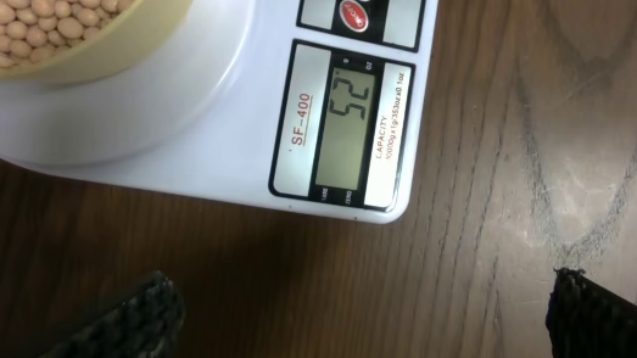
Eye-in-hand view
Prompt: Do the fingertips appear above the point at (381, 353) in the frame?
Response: Yes.

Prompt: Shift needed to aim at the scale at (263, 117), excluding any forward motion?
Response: Move 0.043 m left and 0.015 m up to align with the scale at (263, 117).

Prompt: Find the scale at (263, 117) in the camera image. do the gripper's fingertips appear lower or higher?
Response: The gripper's fingertips are lower in the camera image.

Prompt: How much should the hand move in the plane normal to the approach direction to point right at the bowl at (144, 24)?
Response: The sideways and vertical offset from the gripper's axis to the bowl at (144, 24) is 0.068 m left and 0.056 m up.

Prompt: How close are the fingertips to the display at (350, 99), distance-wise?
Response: Close to 0.100 m.

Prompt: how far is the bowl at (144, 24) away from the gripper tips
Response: It's 0.104 m.

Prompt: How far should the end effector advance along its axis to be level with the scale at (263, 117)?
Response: 0.087 m forward.

